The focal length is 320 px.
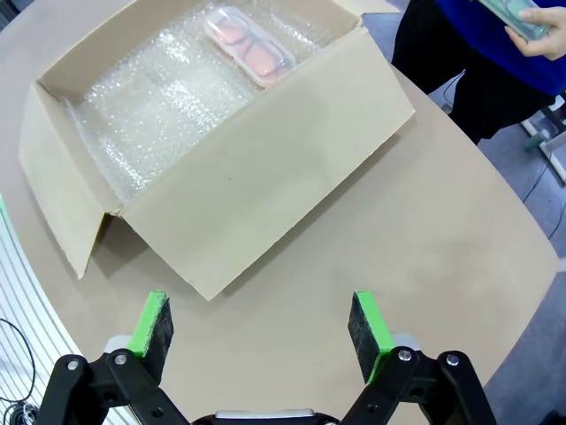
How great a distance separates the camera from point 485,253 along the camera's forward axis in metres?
0.37

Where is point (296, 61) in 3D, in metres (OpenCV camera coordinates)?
(0.018, -0.216, 0.405)

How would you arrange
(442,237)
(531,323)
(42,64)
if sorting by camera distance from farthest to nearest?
1. (531,323)
2. (42,64)
3. (442,237)

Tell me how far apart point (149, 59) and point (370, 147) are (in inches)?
13.67

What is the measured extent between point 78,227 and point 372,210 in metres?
0.34

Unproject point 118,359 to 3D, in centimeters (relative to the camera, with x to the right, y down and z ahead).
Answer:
(-5.3, 4.5, 8.7)

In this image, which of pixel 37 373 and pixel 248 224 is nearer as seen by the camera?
pixel 248 224

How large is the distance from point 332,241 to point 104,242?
11.21 inches

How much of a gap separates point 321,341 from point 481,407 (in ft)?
0.96

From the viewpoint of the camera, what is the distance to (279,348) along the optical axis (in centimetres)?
34.3

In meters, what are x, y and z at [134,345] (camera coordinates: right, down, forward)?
(-0.051, 0.043, 0.096)

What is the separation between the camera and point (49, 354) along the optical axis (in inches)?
18.31

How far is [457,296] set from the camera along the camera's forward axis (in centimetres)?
35.5

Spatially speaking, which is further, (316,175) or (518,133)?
(518,133)

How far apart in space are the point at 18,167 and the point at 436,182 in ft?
2.08

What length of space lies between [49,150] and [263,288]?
30.1 cm

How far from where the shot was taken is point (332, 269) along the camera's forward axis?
0.36 metres

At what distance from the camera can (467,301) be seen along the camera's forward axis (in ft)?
1.16

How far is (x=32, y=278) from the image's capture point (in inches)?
19.38

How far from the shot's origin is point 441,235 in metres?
0.37

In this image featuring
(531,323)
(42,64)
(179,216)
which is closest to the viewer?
(179,216)

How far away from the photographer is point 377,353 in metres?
0.10

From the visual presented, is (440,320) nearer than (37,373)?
Yes
